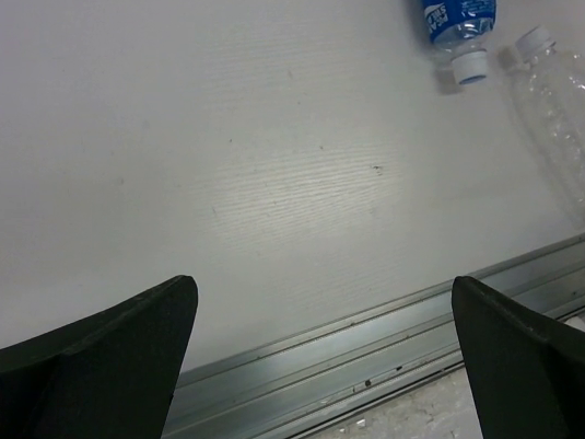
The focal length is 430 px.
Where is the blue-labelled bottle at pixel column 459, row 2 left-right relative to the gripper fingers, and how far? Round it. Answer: 0.11 m to the right
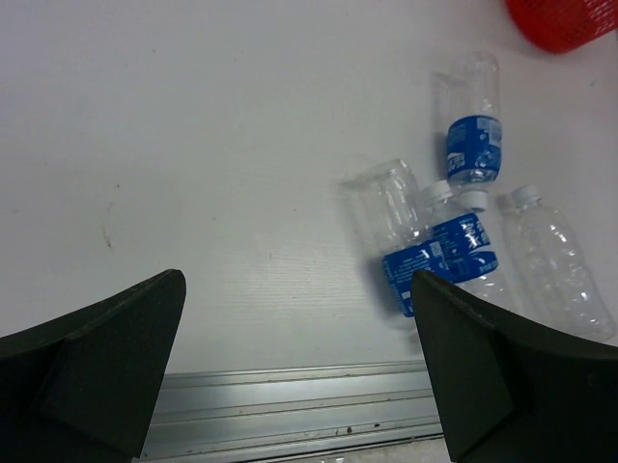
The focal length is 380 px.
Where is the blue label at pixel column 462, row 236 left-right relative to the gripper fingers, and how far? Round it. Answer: 0.17 m to the right
